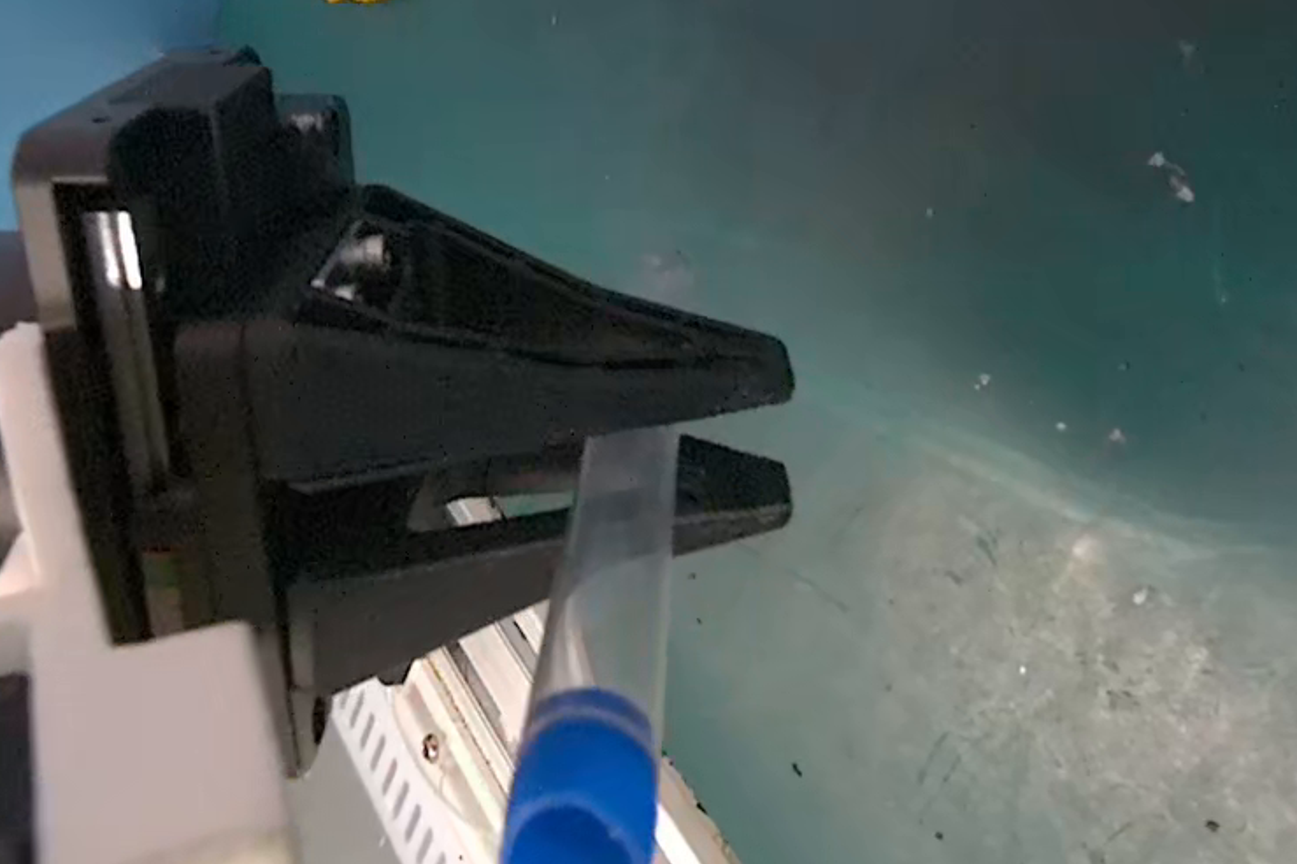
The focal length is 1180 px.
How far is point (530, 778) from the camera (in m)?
0.110
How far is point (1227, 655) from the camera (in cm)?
23.0
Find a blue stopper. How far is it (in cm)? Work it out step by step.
Position in the image: (576, 836)
Edge pixels: (509, 804), (655, 827)
Size in the image = sqrt((655 - 509)**2 + (827 - 804)**2) = 148 px
True size ~ 1.3 cm
Distance = focal length * true size / size in the image = 1180 * 1.3 / 148 = 10.4 cm
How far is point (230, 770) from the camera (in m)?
0.096
